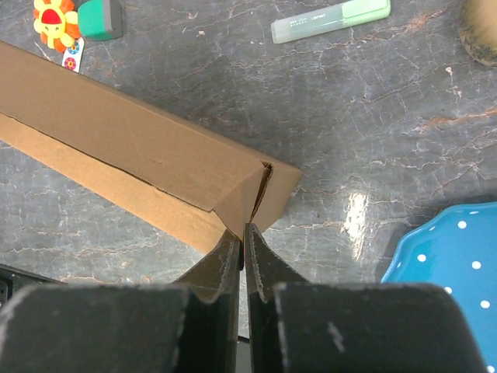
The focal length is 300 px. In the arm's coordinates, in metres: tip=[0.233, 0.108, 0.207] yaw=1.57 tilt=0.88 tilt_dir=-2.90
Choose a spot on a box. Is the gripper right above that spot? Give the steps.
Box: pixel (183, 178)
Where the gripper would land: (293, 201)
Error right in the image ≈ -0.022 m
Error up in the image ≈ 0.026 m
Image right, in the arm's axes = (cos(yaw), sin(yaw)) = (cos(1.57), sin(1.57)) = (0.001, 1.000)
Image up, in the arm's axes = (-sin(yaw), cos(yaw)) = (-1.000, 0.001)
Move = error right × image right + error up × image up = -0.022 × (0.001, 1.000) + 0.026 × (-1.000, 0.001) = (-0.026, -0.022) m
Goal = tip + move = (0.233, 0.108) + (-0.026, -0.022) = (0.207, 0.086) m
Length of the move = √((-0.026)² + (-0.022)²) = 0.034 m
Lined up (within 0.02 m)? 0.034 ≥ 0.02, so no
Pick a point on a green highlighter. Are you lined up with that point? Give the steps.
Green highlighter: pixel (354, 12)
Where the gripper would land: (293, 201)
Error right in the image ≈ 0.063 m
Error up in the image ≈ 0.190 m
Image right, in the arm's axes = (cos(yaw), sin(yaw)) = (cos(1.57), sin(1.57)) = (0.001, 1.000)
Image up, in the arm's axes = (-sin(yaw), cos(yaw)) = (-1.000, 0.001)
Move = error right × image right + error up × image up = 0.063 × (0.001, 1.000) + 0.190 × (-1.000, 0.001) = (-0.190, 0.063) m
Goal = tip + move = (0.233, 0.108) + (-0.190, 0.063) = (0.043, 0.171) m
Length of the move = √((-0.190)² + 0.063²) = 0.200 m
Lined up (within 0.02 m)? 0.200 ≥ 0.02, so no
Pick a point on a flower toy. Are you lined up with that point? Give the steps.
Flower toy: pixel (56, 19)
Where the gripper would land: (293, 201)
Error right in the image ≈ -0.299 m
Error up in the image ≈ 0.233 m
Image right, in the arm's axes = (cos(yaw), sin(yaw)) = (cos(1.57), sin(1.57)) = (0.001, 1.000)
Image up, in the arm's axes = (-sin(yaw), cos(yaw)) = (-1.000, 0.001)
Move = error right × image right + error up × image up = -0.299 × (0.001, 1.000) + 0.233 × (-1.000, 0.001) = (-0.233, -0.299) m
Goal = tip + move = (0.233, 0.108) + (-0.233, -0.299) = (0.000, -0.191) m
Length of the move = √((-0.233)² + (-0.299)²) = 0.379 m
Lined up (within 0.02 m)? 0.379 ≥ 0.02, so no
